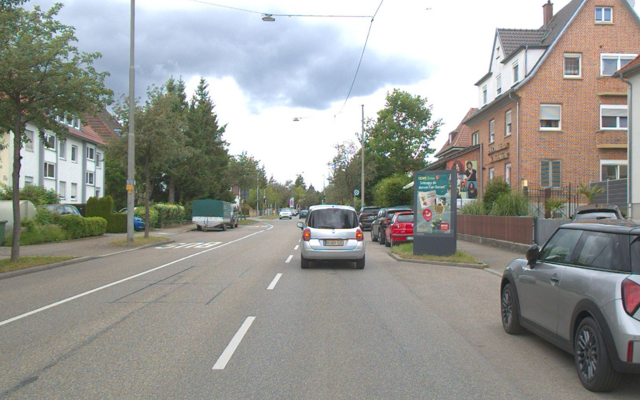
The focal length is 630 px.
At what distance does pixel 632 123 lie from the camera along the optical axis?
28756 mm

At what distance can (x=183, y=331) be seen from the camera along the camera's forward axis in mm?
7860

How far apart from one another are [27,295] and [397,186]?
150 feet

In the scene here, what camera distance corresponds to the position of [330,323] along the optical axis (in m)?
8.25

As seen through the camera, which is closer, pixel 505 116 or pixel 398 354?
pixel 398 354

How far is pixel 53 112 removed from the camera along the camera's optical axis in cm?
1719

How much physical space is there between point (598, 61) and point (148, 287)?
107ft

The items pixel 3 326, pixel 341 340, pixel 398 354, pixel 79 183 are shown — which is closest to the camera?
pixel 398 354

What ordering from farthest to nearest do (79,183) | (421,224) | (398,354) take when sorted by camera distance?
1. (79,183)
2. (421,224)
3. (398,354)

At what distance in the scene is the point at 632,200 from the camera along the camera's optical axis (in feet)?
94.0

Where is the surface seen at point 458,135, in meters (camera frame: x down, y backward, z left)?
(-6.85, -69.91, -15.30)

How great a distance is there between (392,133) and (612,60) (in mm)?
29672

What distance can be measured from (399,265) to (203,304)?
8129 mm

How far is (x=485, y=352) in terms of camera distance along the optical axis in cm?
680

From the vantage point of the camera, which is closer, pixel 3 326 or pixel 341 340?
pixel 341 340

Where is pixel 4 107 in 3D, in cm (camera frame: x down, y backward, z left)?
(-227, -1659, 811)

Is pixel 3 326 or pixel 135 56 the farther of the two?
pixel 135 56

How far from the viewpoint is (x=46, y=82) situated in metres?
17.1

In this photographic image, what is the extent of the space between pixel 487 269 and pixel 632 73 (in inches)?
695

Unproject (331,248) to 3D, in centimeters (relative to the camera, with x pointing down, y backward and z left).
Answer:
(111, -1527, -28)

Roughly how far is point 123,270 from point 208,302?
6329 mm

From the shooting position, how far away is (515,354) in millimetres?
6758

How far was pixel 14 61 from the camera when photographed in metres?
16.1
